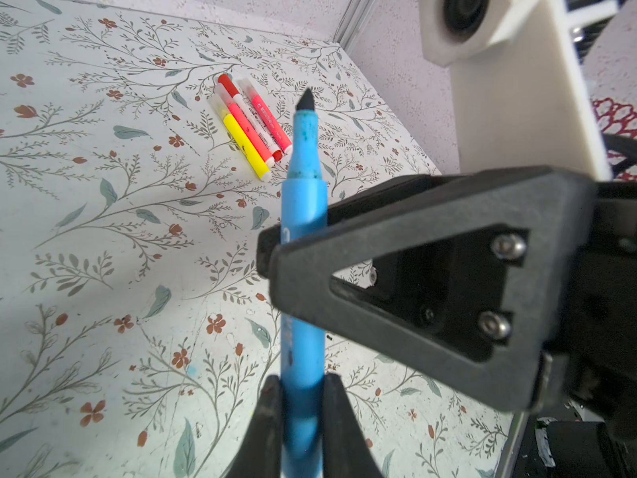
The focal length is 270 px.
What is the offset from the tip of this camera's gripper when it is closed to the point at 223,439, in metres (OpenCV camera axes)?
(-0.066, 0.091, 0.105)

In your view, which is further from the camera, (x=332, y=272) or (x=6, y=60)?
(x=6, y=60)

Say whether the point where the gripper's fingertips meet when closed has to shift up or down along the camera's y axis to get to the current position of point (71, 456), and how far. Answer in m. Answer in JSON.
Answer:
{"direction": "down", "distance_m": 0.076}

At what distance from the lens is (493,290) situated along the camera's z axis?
0.080 meters

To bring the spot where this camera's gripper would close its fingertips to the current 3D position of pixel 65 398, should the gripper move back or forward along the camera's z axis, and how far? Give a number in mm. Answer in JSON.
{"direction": "forward", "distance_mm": 73}

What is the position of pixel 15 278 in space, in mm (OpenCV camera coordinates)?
(-217, 27, 181)

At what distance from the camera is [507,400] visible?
8.0 cm

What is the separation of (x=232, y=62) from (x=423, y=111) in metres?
0.430

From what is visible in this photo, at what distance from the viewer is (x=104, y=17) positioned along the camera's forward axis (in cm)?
33.5

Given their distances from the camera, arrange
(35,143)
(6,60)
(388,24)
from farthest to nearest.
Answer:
(388,24), (6,60), (35,143)

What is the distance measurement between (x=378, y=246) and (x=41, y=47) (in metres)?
0.420

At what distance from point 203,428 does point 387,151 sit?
484 millimetres

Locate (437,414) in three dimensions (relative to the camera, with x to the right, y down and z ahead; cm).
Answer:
(13.0, 17.9, 30.2)

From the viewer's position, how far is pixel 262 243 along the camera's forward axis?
9.5cm

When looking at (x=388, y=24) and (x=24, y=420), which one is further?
(x=388, y=24)

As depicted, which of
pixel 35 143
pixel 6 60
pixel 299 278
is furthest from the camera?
pixel 6 60

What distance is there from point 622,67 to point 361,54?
1.556ft

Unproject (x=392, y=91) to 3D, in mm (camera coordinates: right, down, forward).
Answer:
(177, -335, 655)

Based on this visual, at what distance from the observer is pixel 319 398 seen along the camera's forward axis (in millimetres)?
86

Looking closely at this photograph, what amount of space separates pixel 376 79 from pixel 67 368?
74.2 cm

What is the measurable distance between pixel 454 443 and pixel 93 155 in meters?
0.459

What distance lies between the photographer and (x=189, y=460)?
0.184m

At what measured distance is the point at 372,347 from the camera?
78 mm

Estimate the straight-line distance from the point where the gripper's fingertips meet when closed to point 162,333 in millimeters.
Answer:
168

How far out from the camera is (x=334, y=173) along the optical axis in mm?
412

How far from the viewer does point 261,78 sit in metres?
0.437

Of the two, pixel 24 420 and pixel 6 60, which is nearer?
pixel 24 420
